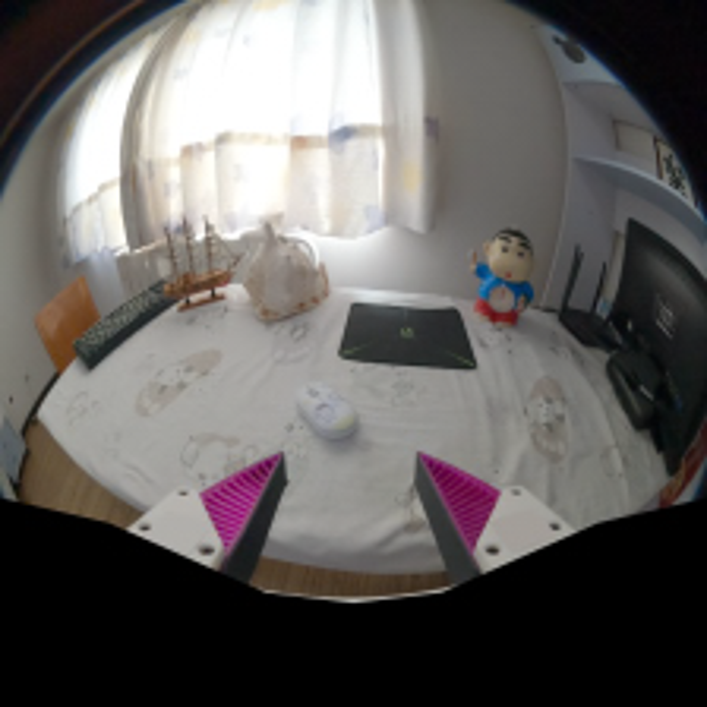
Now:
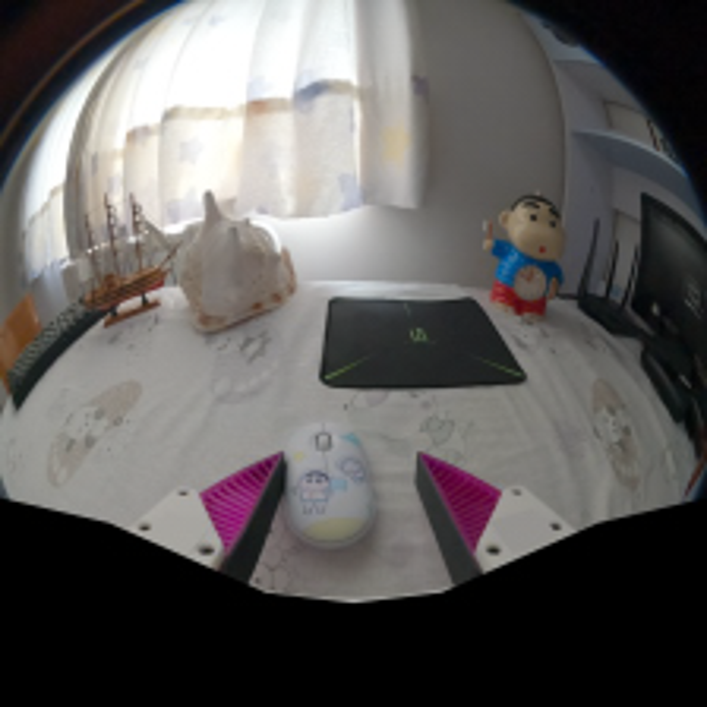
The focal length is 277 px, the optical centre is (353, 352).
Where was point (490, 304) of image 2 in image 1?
[471, 313]
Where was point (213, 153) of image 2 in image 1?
[263, 174]
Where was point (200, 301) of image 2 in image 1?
[262, 300]
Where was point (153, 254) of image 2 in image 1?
[221, 260]
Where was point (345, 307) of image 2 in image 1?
[361, 309]
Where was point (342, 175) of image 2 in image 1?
[367, 206]
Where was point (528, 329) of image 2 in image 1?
[495, 334]
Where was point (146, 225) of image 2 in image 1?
[217, 240]
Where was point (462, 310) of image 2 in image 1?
[445, 317]
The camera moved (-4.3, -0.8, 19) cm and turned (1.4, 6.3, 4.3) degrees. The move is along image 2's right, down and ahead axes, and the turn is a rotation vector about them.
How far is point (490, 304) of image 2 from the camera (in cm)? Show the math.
In image 1: (471, 313)
Lens distortion: too large to triangulate
Estimated depth ≈ 45.5 cm
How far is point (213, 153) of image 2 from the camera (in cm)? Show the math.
In image 1: (263, 174)
Lens distortion: too large to triangulate
Estimated depth ≈ 49.0 cm
